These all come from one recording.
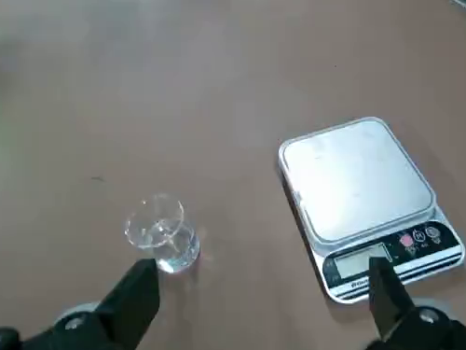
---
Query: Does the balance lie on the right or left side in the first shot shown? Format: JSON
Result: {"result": "right"}
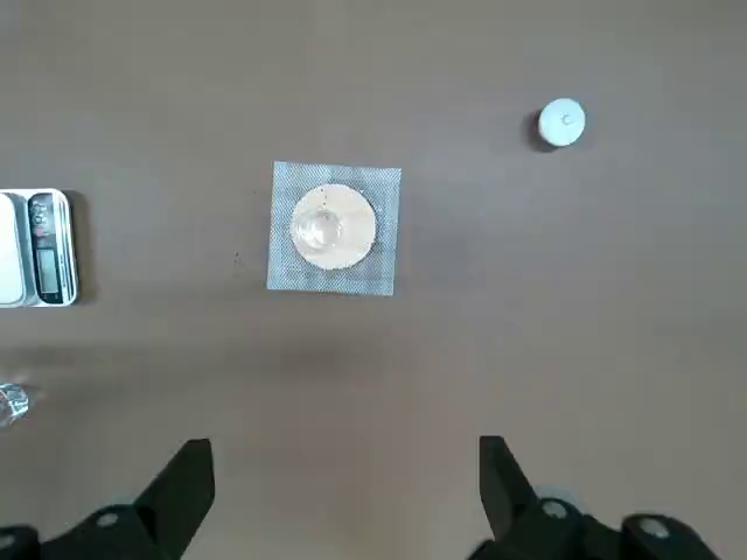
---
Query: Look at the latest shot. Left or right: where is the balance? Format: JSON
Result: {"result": "left"}
